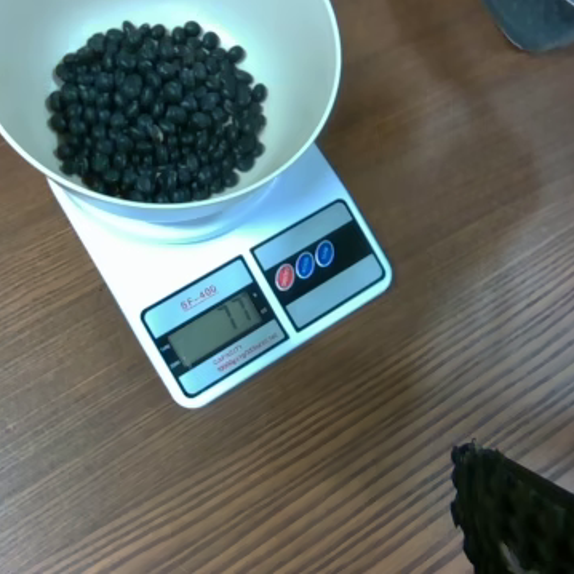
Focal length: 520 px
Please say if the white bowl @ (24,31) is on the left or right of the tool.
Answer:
Left
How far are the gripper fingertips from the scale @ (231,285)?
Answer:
About 20.3cm
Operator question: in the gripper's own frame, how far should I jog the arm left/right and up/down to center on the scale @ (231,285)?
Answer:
Right by 0.4cm; down by 5.7cm
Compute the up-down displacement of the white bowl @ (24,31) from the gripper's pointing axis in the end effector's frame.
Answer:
Up by 7.4cm
